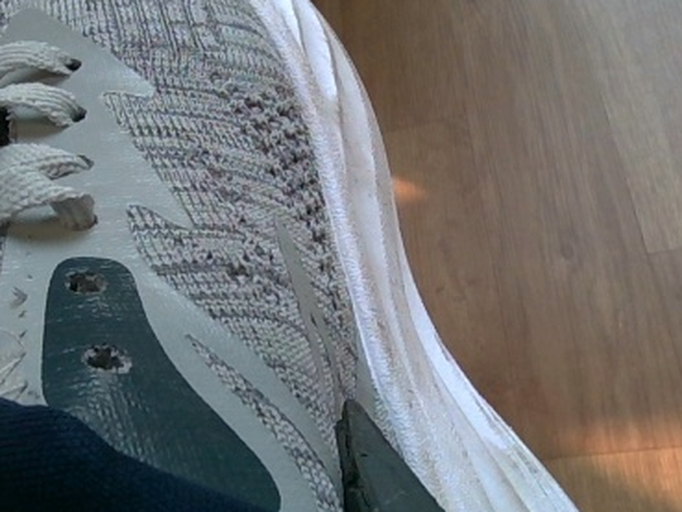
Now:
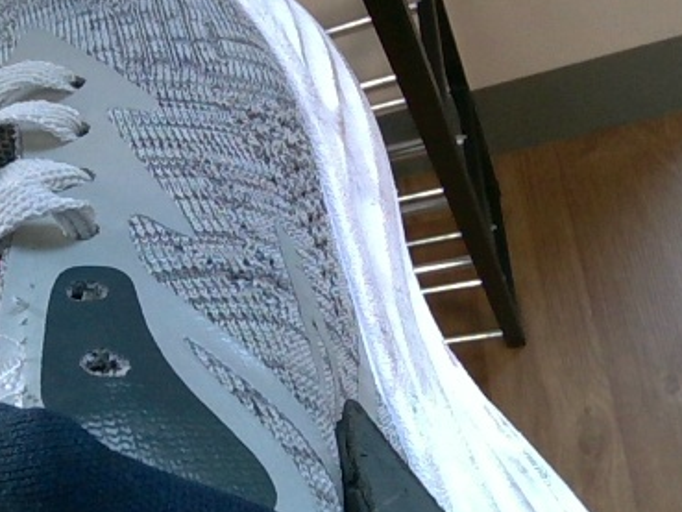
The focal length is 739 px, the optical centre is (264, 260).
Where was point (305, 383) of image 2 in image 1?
moved
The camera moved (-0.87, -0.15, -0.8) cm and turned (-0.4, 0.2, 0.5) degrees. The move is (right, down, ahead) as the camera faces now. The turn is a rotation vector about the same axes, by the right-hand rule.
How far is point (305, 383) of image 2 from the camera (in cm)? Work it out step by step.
In image 1: it moved, so can't triangulate
Depth ≈ 8.9 cm
